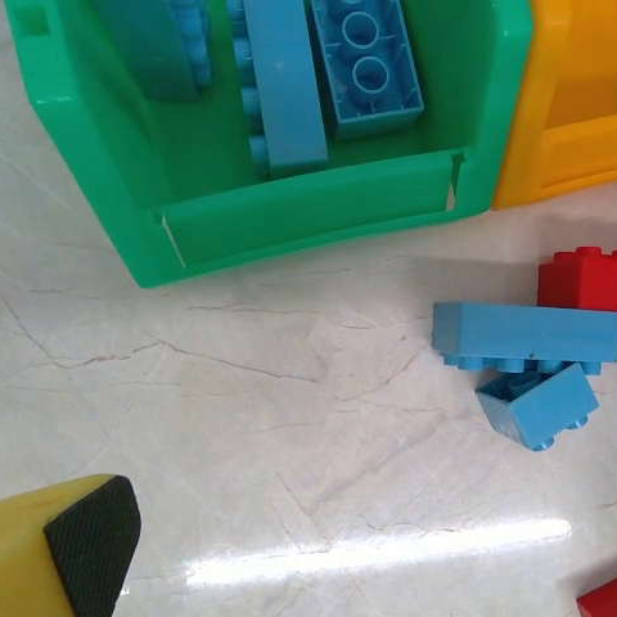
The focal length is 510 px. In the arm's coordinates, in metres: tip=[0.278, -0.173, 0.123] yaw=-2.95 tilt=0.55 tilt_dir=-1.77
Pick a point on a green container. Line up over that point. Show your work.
Green container: at (298, 219)
Going straight down, the gripper lands at: (320, 413)
Offset right in the picture ≈ -0.011 m
Offset up in the picture ≈ 0.066 m
Picture right, in the arm's axes = (cos(yaw), sin(yaw)) = (cos(-2.95), sin(-2.95)) = (-0.982, -0.190)
Picture up, in the arm's axes = (-sin(yaw), cos(yaw)) = (0.190, -0.982)
Move = offset right × picture right + offset up × picture up = -0.011 × (-0.982, -0.190) + 0.066 × (0.190, -0.982) = (0.023, -0.063) m
Goal = tip + move = (0.278, -0.173) + (0.023, -0.063) = (0.301, -0.236) m
Distance to move = √(0.023² + (-0.063)²) = 0.067 m
Already lined up (within 0.02 m)? 0.067 ≥ 0.02, so no
